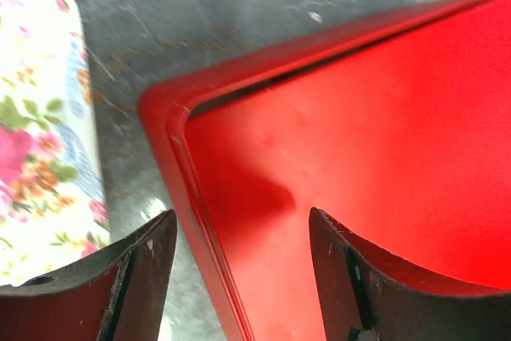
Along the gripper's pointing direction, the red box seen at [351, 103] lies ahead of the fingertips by 1.5 in.
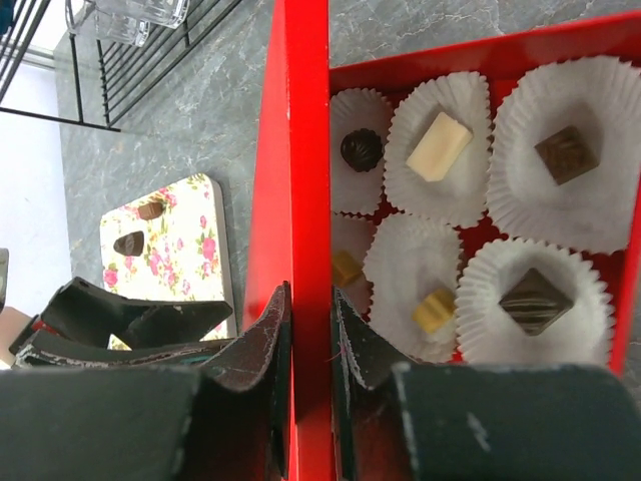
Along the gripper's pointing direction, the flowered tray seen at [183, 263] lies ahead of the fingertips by 7.5 in.
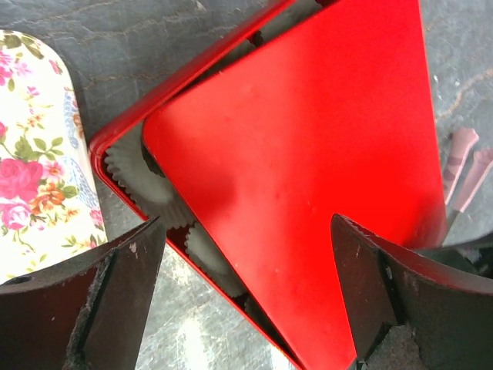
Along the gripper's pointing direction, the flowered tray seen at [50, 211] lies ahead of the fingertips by 0.9 in.
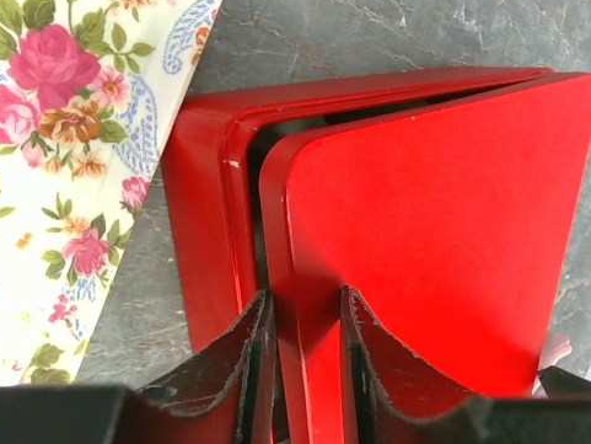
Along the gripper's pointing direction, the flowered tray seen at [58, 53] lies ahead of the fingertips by 2.5 in.
